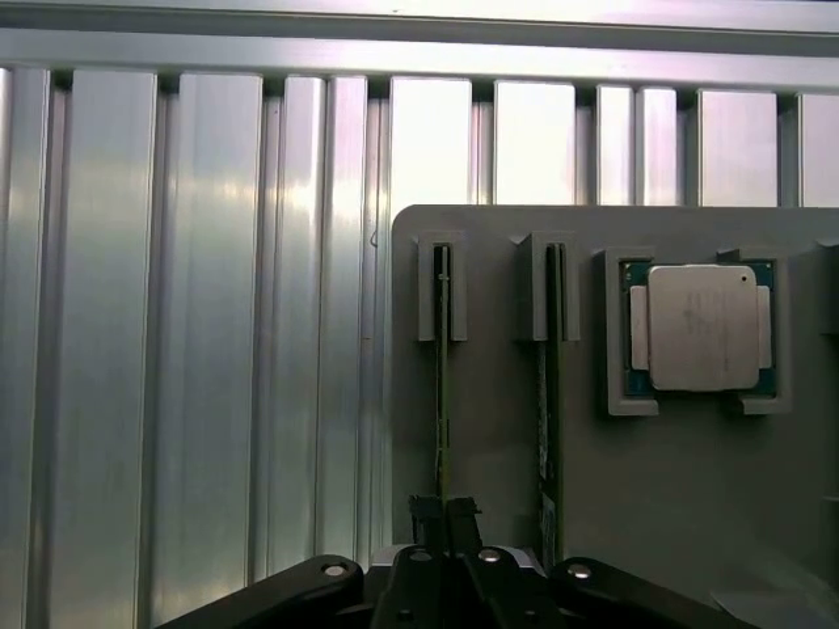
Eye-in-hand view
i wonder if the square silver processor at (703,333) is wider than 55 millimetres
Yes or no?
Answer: No.
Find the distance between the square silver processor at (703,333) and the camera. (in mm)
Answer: 173
